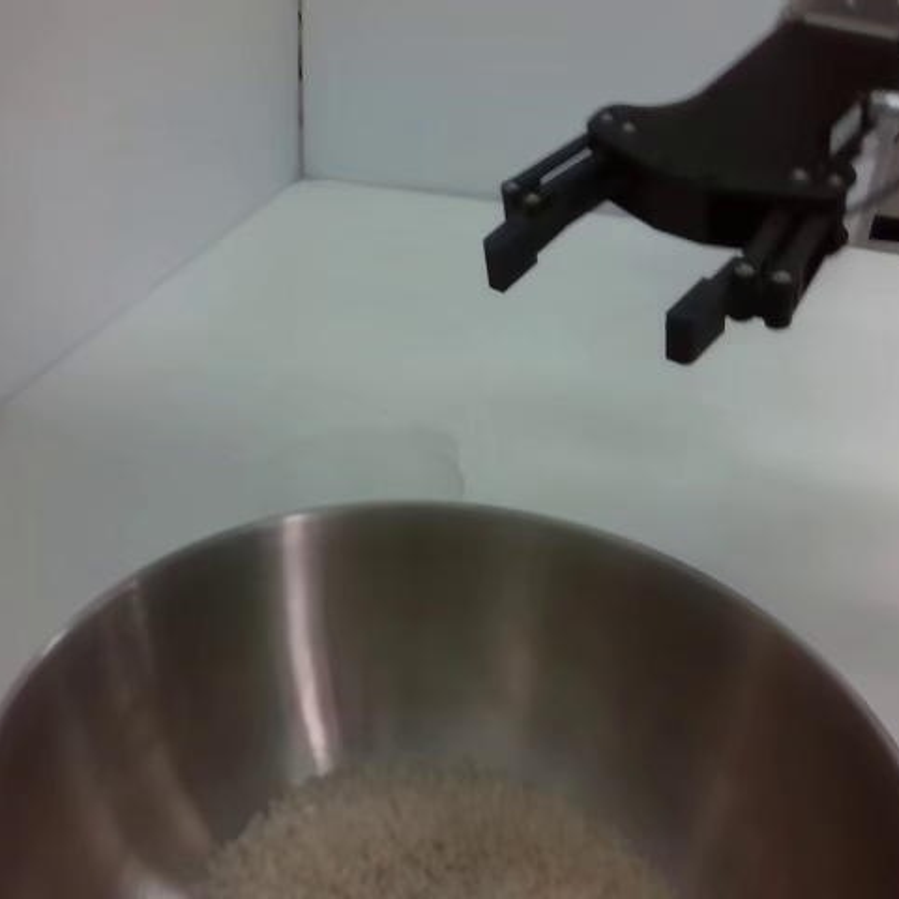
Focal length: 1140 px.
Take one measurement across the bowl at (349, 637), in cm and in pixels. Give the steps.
Physical size ≈ 21.6 cm
Edge pixels: (4, 700), (862, 700)
Size in the image = 862 - 4 = 858 px
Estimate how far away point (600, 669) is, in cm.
35.4
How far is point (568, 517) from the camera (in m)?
0.505
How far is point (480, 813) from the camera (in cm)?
36.1
